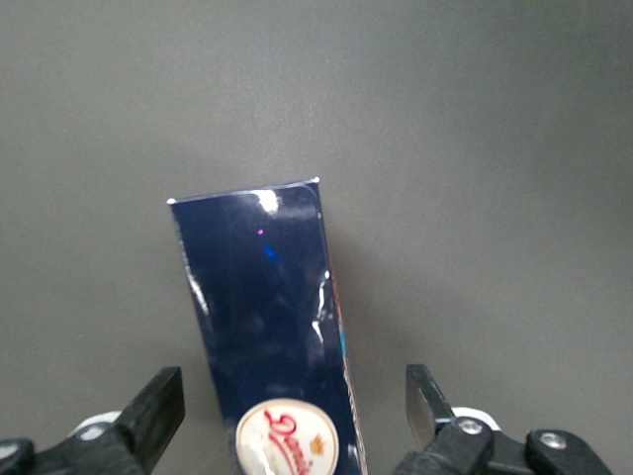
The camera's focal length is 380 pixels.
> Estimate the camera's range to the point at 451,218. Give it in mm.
Looks like 219 mm.
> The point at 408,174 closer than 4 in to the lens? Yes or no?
no
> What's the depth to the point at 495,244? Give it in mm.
Around 220 mm.
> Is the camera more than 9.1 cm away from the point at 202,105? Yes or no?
yes
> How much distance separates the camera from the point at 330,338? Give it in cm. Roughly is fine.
I'd estimate 11 cm.
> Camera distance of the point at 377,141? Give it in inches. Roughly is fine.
Roughly 8 in from the viewpoint.
